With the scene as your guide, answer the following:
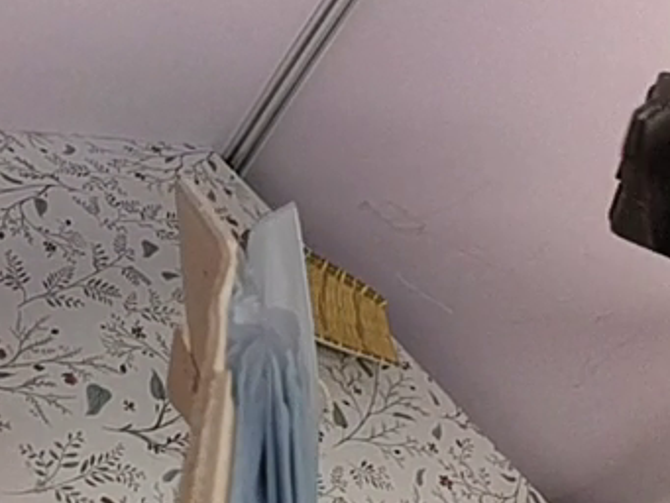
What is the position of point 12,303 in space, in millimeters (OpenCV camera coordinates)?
(-250, 40, 478)

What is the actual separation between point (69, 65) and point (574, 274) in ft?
2.07

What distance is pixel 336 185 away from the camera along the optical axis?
3.072 feet

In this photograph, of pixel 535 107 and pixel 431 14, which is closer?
pixel 535 107

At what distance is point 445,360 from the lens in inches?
34.32

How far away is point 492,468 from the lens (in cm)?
72.9

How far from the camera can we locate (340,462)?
0.58m

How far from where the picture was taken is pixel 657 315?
73.0 cm

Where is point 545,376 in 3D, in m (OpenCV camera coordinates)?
(0.265, 0.154, 0.804)

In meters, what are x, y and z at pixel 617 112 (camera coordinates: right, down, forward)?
(0.338, -0.163, 0.740)

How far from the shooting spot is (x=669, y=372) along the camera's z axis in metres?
0.72

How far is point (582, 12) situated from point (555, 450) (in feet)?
1.78

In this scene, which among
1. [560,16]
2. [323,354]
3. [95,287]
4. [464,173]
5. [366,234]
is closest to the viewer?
[95,287]

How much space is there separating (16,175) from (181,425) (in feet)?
1.02

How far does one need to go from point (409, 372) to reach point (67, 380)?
0.44 metres

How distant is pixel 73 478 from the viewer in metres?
0.39

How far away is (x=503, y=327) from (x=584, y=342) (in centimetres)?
10.6

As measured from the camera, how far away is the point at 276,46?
2.974 ft

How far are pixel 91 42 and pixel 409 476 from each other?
0.56 m

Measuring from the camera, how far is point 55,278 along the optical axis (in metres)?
0.53

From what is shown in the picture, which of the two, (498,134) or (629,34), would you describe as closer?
(629,34)

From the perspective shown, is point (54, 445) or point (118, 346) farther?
point (118, 346)

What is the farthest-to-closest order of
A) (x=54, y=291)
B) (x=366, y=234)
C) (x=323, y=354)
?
(x=366, y=234) > (x=323, y=354) > (x=54, y=291)
